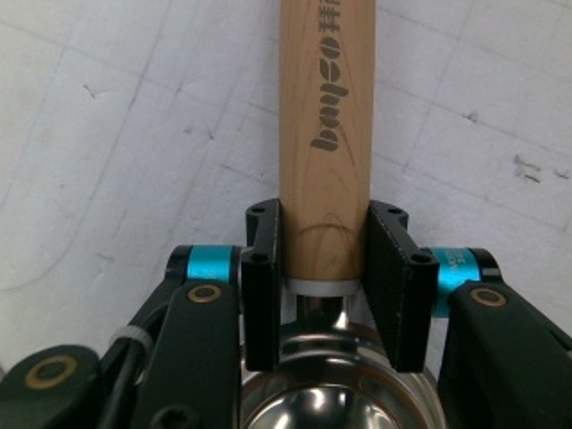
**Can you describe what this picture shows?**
A black robotic gripper with blue accents holds the light wooden handle of a shiny, rounded metal utensil above a scuffed white surface marked with faint lines.

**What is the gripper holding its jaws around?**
A wooden handle

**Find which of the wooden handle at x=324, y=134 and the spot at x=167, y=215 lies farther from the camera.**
spot at x=167, y=215

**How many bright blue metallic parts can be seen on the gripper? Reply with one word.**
Two

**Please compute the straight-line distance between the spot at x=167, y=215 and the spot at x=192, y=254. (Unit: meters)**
0.038

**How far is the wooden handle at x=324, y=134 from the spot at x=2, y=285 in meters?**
0.106

